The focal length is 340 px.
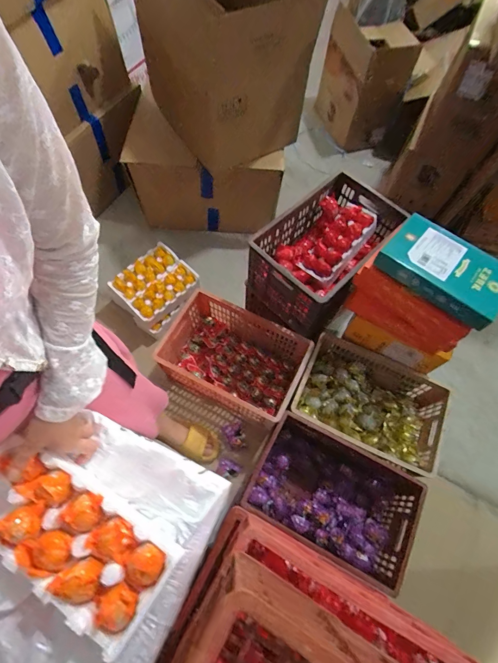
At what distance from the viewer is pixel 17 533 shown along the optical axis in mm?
434

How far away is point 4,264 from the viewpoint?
0.257 metres

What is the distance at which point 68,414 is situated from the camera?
0.435 metres

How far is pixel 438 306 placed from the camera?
0.857 meters

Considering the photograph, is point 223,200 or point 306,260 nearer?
point 306,260

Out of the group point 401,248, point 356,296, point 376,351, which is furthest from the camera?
point 376,351

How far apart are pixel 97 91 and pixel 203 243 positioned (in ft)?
2.324

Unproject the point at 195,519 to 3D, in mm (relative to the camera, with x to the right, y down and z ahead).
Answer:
(-80, 280, 506)

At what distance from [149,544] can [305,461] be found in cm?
82.0

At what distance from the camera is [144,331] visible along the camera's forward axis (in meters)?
1.427

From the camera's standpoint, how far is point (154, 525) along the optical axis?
503mm

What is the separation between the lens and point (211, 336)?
1371 millimetres

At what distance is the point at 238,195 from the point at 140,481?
127.8cm

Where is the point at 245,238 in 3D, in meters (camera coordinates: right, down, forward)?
(-0.018, -0.432, 1.577)

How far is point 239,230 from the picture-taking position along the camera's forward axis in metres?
1.587

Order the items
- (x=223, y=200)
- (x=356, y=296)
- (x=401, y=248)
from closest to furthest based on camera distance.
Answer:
(x=401, y=248) < (x=356, y=296) < (x=223, y=200)

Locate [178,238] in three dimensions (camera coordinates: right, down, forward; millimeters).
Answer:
(-350, -460, 1688)

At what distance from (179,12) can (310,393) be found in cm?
129.7

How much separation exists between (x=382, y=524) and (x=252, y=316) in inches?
31.15

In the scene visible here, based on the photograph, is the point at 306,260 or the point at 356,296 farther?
the point at 306,260

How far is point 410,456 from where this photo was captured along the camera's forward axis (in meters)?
1.088

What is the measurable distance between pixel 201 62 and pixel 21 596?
1.460 metres

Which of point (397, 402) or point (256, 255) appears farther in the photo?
point (397, 402)
